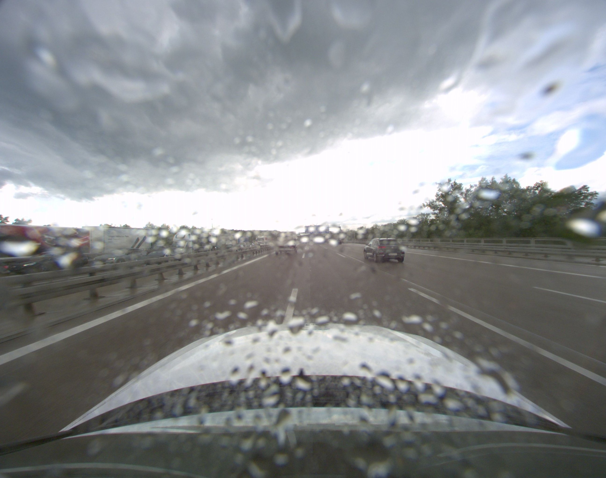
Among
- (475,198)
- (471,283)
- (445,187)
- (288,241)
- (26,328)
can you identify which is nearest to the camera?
(26,328)

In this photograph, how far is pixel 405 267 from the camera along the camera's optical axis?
39.1 feet

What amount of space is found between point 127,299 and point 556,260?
20.8 metres

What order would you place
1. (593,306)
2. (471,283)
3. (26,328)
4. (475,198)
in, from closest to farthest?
(26,328) → (593,306) → (471,283) → (475,198)

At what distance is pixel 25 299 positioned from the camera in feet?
13.8

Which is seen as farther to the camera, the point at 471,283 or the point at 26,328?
the point at 471,283

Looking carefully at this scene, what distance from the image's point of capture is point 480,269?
10207 mm

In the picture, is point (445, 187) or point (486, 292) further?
point (445, 187)

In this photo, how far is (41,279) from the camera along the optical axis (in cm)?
470

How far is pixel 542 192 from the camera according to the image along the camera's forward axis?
37060mm

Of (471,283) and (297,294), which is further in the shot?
(471,283)

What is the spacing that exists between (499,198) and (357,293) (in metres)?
49.7

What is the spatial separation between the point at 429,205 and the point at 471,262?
36614 mm

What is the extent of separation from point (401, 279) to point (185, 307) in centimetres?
687

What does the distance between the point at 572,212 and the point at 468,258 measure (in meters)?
41.7

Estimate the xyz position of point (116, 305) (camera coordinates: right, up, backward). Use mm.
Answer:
(-4466, -1571, -5313)

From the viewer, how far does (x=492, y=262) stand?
1308 centimetres

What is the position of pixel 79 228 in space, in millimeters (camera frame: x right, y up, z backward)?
(-23438, 967, -23361)

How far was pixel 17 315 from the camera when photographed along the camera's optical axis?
442cm

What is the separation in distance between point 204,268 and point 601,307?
13409 millimetres

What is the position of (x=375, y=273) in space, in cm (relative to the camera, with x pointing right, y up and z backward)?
(288, -149, -962)

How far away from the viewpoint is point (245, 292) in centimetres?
650

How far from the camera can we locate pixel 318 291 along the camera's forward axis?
6.57 metres
